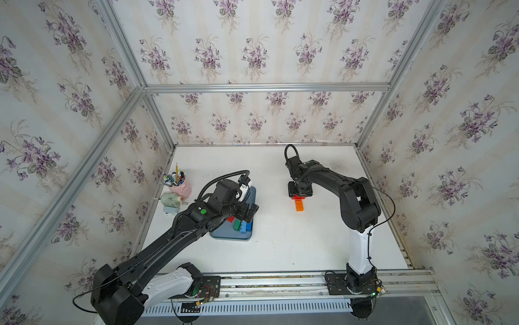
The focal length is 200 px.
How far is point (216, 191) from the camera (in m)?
0.575
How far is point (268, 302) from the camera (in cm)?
72.2
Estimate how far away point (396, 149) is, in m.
0.990
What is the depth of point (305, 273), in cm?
78.7
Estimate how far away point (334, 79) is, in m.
0.981
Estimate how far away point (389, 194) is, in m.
1.029
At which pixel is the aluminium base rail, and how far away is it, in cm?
(289, 293), 73.8 cm
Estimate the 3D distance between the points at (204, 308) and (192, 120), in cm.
90.1
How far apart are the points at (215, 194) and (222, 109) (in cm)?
66.5
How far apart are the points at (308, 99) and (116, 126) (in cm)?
89.4
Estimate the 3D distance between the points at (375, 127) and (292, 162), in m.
0.643
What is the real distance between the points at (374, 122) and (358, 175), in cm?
31.7
